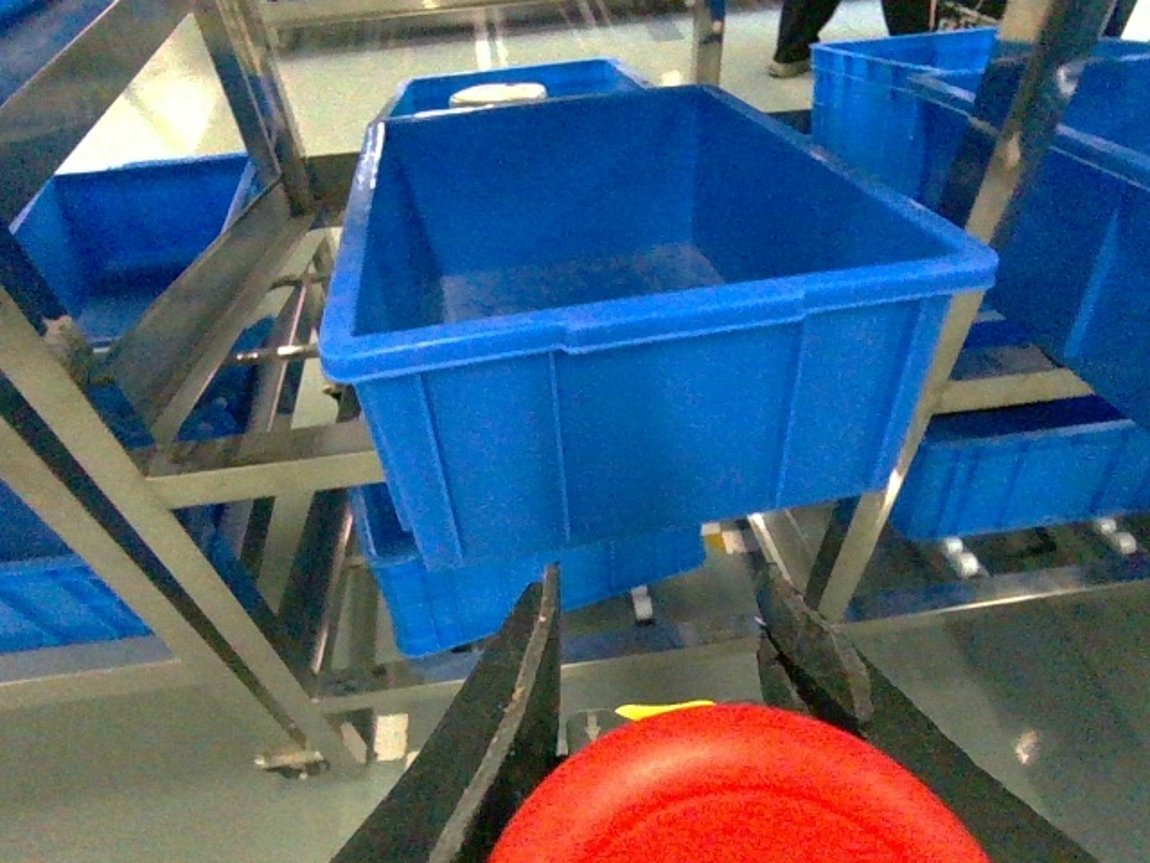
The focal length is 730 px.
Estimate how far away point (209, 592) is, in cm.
67.3
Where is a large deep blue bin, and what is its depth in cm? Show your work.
Position in the image: (620, 315)
Edges: (321, 359), (988, 250)
Size in the image = sqrt((988 - 321)^2 + (359 - 250)^2) = 676 px
Physical size ≈ 34.5 cm
Depth = focal length * physical size / size in the image = 730 * 34.5 / 676 = 37.3 cm
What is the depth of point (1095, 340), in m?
0.556
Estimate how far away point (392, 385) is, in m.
0.360
